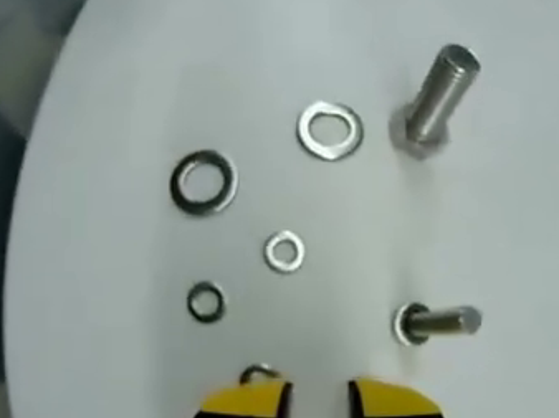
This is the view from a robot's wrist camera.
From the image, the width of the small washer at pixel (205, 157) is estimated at 33mm.
